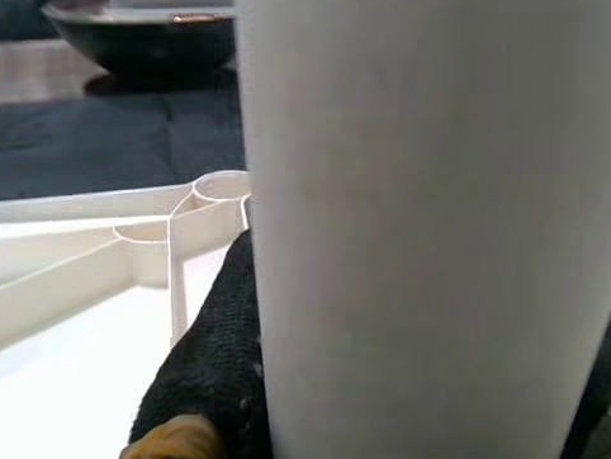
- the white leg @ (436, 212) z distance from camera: 5 cm
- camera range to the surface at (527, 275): 6 cm
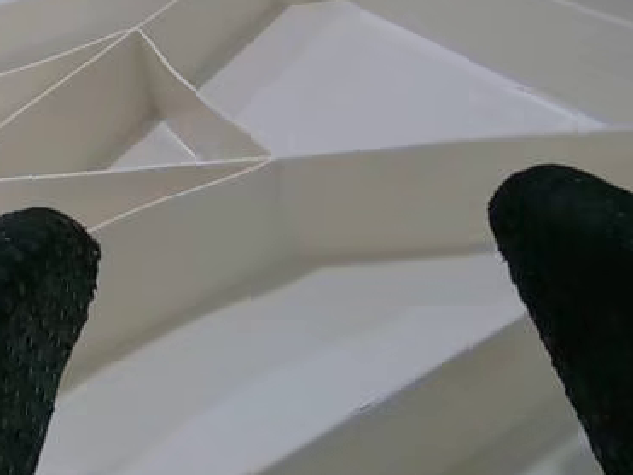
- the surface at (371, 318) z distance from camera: 18 cm
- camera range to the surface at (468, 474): 14 cm
